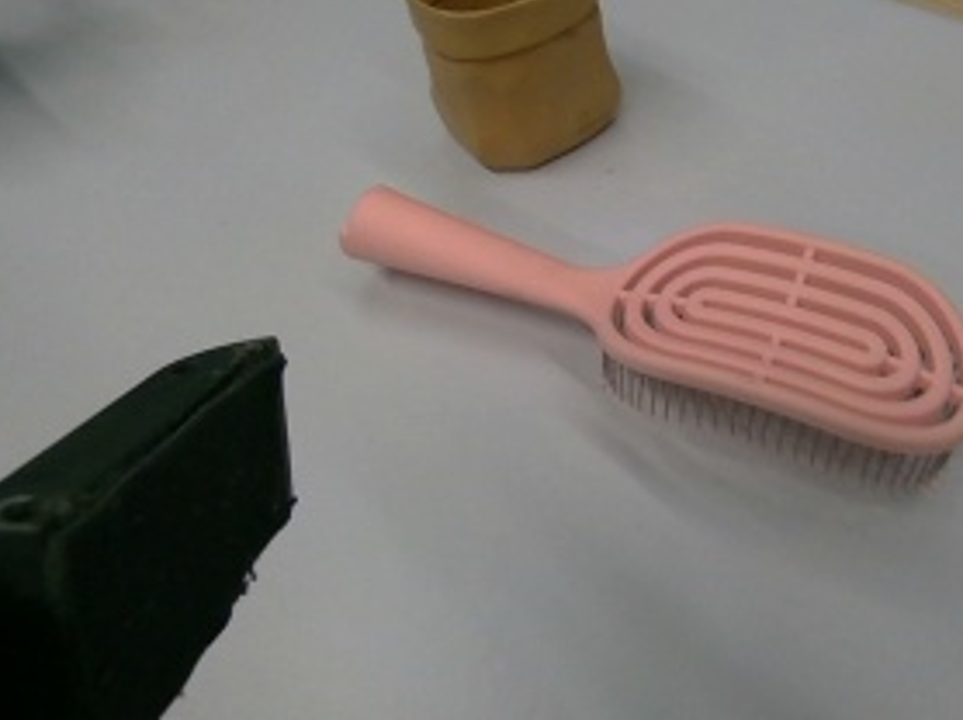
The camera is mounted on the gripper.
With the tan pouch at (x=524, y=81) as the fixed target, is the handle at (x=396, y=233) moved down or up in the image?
up
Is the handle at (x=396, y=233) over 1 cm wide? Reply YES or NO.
YES
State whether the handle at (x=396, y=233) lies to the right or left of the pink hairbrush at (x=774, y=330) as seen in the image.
left
